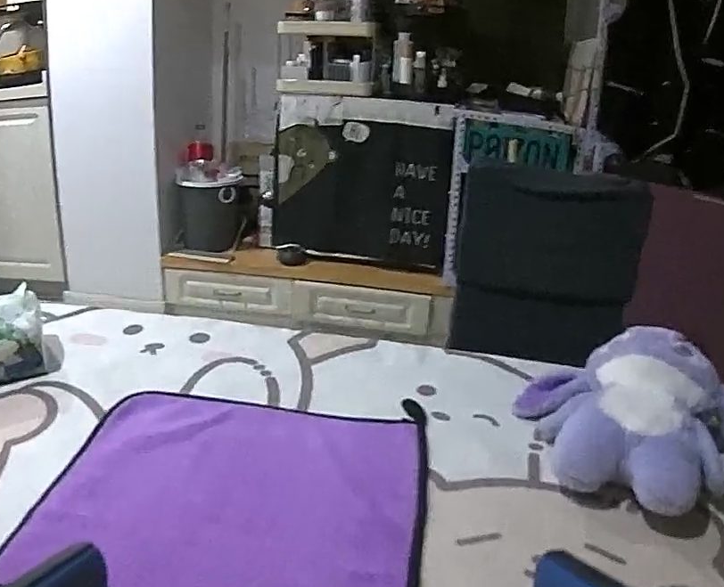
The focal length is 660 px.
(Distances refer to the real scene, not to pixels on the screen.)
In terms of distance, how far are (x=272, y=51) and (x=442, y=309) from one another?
120.9cm

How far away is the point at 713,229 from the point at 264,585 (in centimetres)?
181.5

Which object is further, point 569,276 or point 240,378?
point 569,276

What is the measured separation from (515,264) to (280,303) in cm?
122.1

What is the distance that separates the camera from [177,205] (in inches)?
95.22

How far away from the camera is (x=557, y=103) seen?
7.465 feet

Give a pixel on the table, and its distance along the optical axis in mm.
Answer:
(501,419), 619 mm

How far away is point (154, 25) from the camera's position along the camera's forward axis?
6.796 feet

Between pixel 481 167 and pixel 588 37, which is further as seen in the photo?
pixel 588 37

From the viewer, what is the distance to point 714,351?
6.253ft

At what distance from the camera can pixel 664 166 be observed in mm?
1922

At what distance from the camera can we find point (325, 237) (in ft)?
7.71

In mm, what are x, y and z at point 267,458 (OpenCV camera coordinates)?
(-78, 136, 533)

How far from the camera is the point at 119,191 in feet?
7.56

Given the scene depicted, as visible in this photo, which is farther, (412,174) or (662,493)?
(412,174)

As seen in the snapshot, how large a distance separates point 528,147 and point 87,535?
1.89m

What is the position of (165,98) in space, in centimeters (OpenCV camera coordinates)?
(-68.1, -71.2, 222.6)

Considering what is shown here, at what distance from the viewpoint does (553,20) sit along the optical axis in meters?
2.25
